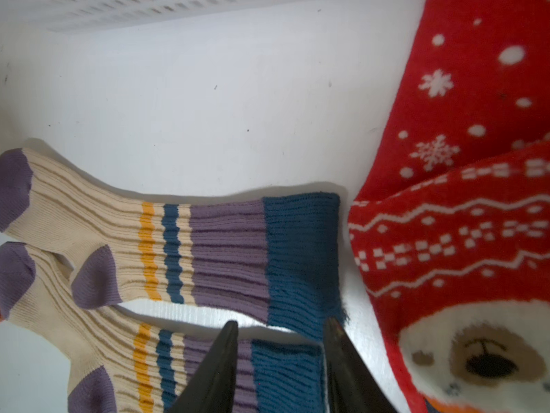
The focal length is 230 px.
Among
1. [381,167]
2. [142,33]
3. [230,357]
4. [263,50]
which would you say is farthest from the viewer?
[142,33]

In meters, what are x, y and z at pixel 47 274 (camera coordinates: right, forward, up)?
(-0.207, 0.210, -0.057)

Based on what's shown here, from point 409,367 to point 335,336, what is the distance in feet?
0.144

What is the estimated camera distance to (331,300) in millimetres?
121

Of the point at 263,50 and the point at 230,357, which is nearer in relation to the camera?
the point at 230,357

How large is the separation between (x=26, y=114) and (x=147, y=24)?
0.506 ft

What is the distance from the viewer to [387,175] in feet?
0.358

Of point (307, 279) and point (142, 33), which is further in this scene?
point (142, 33)

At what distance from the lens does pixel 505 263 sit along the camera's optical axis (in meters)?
0.090

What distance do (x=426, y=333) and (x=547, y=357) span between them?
36mm

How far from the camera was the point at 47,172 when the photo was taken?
0.664 feet

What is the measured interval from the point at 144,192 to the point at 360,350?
0.166m

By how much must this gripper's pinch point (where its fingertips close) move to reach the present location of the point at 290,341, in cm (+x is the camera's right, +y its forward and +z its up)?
(0.9, 4.1, -2.5)

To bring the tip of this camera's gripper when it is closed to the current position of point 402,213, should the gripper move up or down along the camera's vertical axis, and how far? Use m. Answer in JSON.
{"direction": "up", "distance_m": 0.047}

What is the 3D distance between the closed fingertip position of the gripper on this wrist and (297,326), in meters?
0.039

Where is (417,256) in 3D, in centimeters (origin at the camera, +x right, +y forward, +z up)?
(6.1, 9.9, -2.0)

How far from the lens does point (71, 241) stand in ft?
0.642

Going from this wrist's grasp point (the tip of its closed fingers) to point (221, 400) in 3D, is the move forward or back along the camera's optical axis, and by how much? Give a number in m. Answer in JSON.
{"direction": "back", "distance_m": 0.023}

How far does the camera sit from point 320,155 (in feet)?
0.408

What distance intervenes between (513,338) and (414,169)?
0.068 m

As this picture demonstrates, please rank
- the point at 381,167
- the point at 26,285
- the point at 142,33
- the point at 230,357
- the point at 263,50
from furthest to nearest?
the point at 26,285, the point at 142,33, the point at 263,50, the point at 381,167, the point at 230,357

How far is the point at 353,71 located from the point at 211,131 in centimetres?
8.8

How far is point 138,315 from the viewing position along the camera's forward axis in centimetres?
17.7

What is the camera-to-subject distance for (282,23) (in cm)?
12.7

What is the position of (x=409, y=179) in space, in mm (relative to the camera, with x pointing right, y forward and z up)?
(61, 105, 11)

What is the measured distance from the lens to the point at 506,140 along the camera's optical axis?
0.093 metres

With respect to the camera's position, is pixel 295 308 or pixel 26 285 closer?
pixel 295 308
